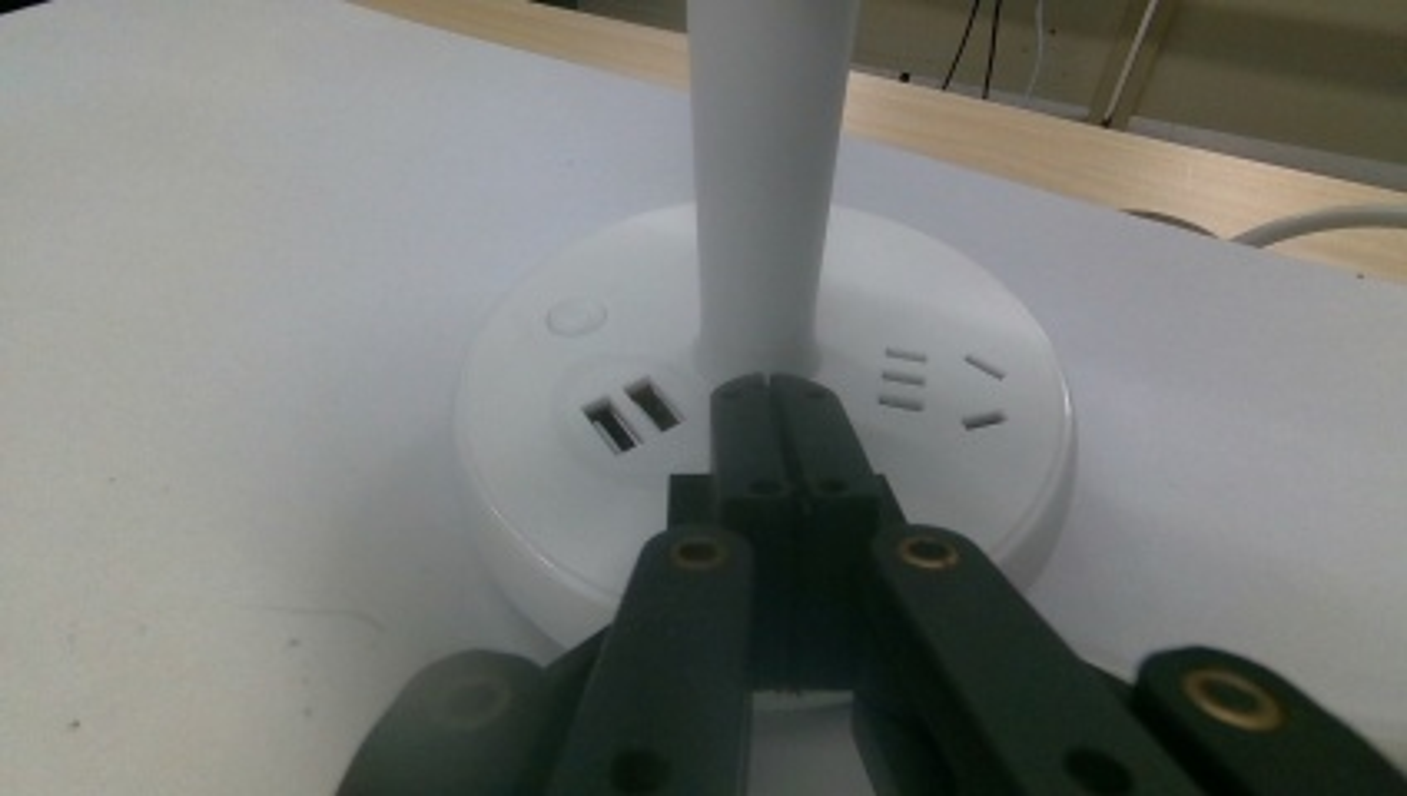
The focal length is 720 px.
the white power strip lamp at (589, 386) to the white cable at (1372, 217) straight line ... 0.246m
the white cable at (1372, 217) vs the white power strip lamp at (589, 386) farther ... The white cable
